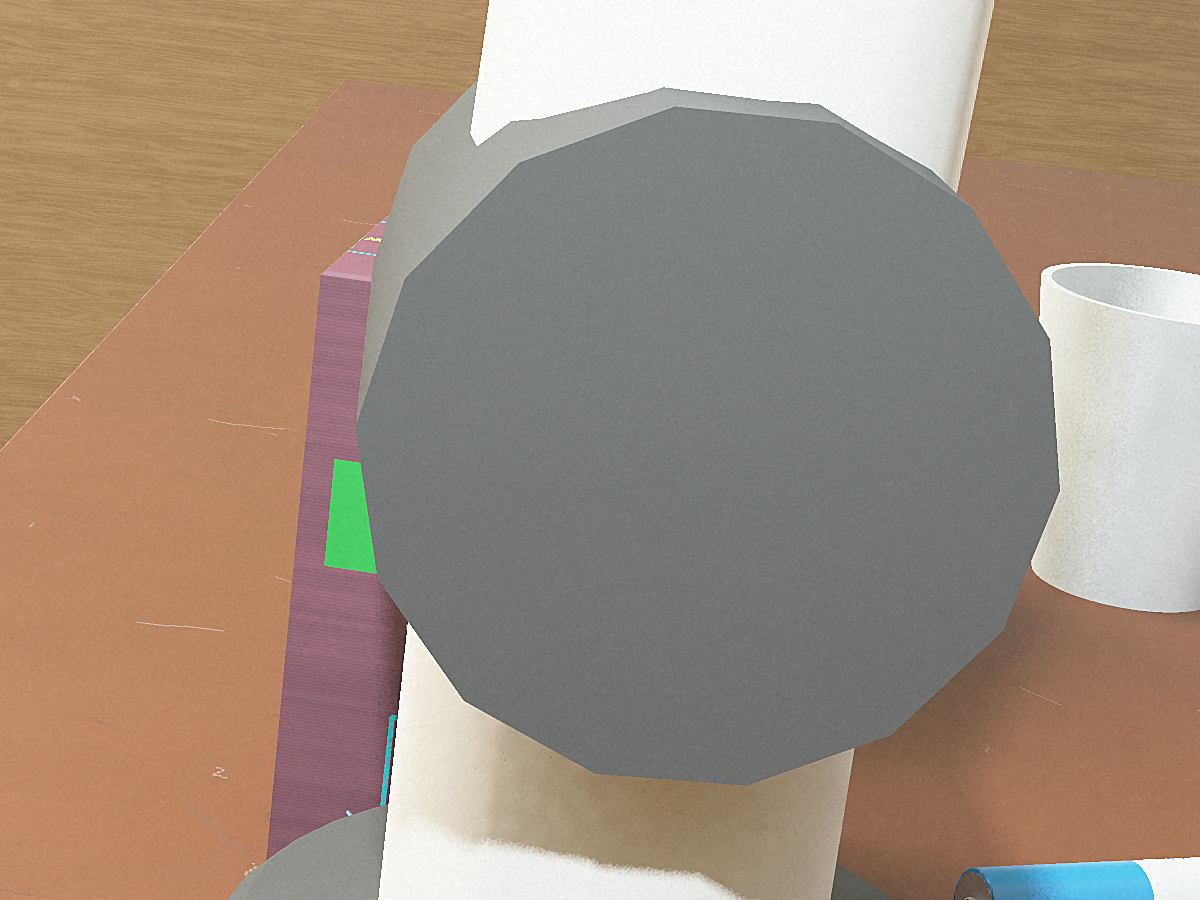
lens-to-surface at column 350, row 819 distance: 47 cm.
lens-to-surface at column 17, row 525 distance: 71 cm.
lens-to-surface at column 1021, row 9 distance: 341 cm.
lens-to-surface at column 1030, row 297 distance: 120 cm.
lens-to-surface at column 748, row 623 distance: 36 cm.
lens-to-surface at column 606, row 447 distance: 35 cm.
the surface at column 846, row 537 range from camera: 36 cm.
Euclidean the surface at column 17, row 525–the surface at column 1021, row 9: 286 cm.
